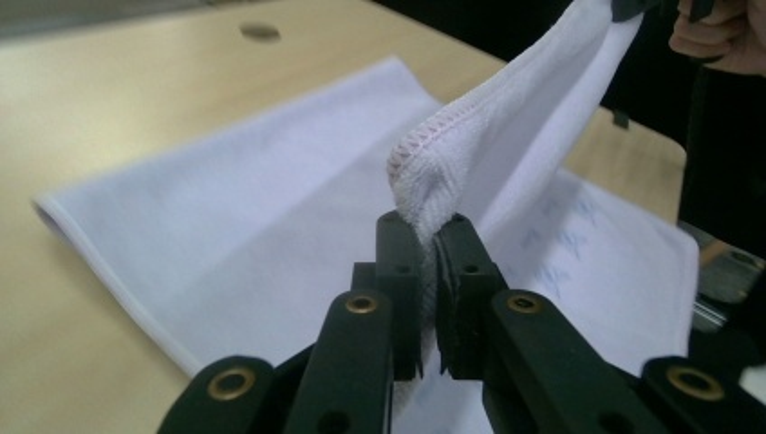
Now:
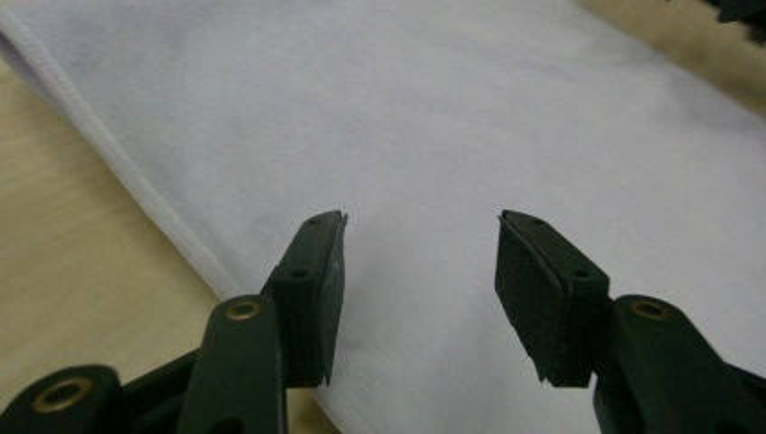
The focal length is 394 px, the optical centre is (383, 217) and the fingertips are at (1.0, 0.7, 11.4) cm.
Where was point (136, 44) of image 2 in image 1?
[131, 203]
